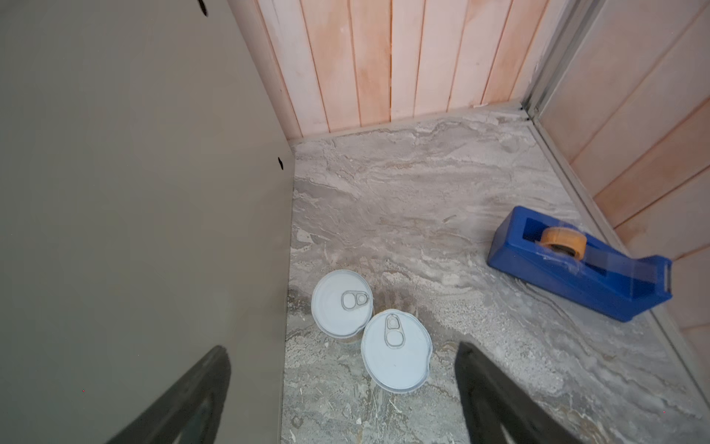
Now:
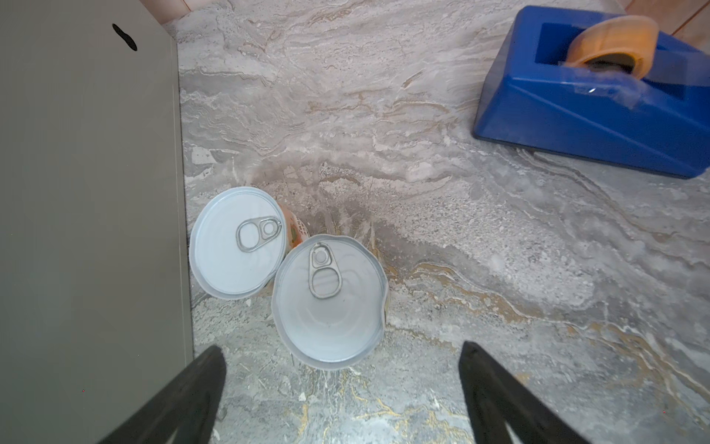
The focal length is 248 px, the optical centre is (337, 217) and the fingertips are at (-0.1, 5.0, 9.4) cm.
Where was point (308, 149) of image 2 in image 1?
[377, 248]
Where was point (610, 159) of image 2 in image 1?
[574, 299]
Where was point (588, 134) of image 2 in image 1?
[556, 282]
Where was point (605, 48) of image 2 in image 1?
[558, 241]
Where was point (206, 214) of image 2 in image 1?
[323, 281]
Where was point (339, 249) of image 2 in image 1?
[404, 320]
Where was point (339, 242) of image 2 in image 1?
[404, 316]
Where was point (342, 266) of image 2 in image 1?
[405, 331]
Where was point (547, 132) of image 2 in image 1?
[533, 275]
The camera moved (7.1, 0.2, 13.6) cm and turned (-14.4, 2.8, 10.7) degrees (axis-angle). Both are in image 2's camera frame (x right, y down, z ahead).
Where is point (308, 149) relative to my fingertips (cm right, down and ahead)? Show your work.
In image 1: (377, 248)
Lens distortion: small
Corrected for the turn = (377, 248) rotated by (14.4, -2.8, -10.7) degrees = (364, 179)
Disparity in x = 364 − 308 = 56 px
Pixels from centre = 364 − 337 = 27 px
Depth = (focal length × move right − pixels from centre × move ahead) ÷ disparity = (248 × 7.1 − 27 × 13.6) ÷ 56 = (1760.8 − 367.2) ÷ 56 = 1393.6 ÷ 56 = 24.9 cm
Right of the camera ≈ -2.9 cm
Down from the camera ≈ -6.4 cm
From the fingertips = (right, down, depth) − fingertips = (-2.9, -6.4, 24.9) − (-0.1, 5.0, 9.4) = (-2.8, -11.4, 15.5) cm
If I closed now, would that point be between the fingertips? no
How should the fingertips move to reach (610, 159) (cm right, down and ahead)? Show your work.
In image 1: (574, 299)
Lens distortion: small
Corrected for the turn = (574, 299) rotated by (14.4, -2.8, -10.7) degrees = (551, 192)
Disparity in x = 551 − 610 = -59 px
Pixels from centre = 551 − 337 = 214 px
Depth = (focal length × move right − pixels from centre × move ahead) ÷ disparity = (248 × 7.1 − 214 × 13.6) ÷ (-59) = (1760.8 − 2910.4) ÷ (-59) = -1149.6 ÷ (-59) = 19.5 cm
Right of the camera ≈ 21.6 cm
Down from the camera ≈ -4.3 cm
From the fingertips = (right, down, depth) − fingertips = (21.6, -4.3, 19.5) − (-0.1, 5.0, 9.4) = (21.7, -9.3, 10.1) cm
If I closed now, would that point be between the fingertips? no
